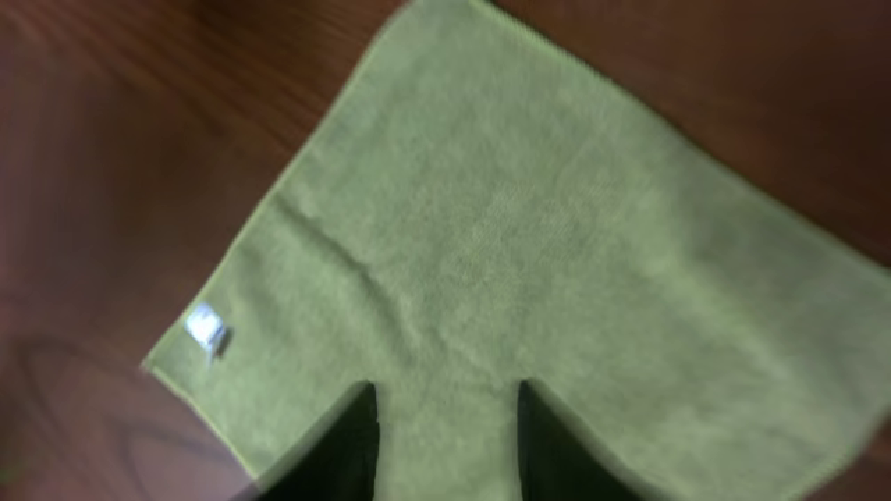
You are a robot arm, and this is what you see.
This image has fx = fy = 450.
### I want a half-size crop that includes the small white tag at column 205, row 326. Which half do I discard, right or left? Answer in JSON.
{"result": "right"}

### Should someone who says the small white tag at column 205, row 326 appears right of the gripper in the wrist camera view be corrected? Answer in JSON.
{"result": "yes"}

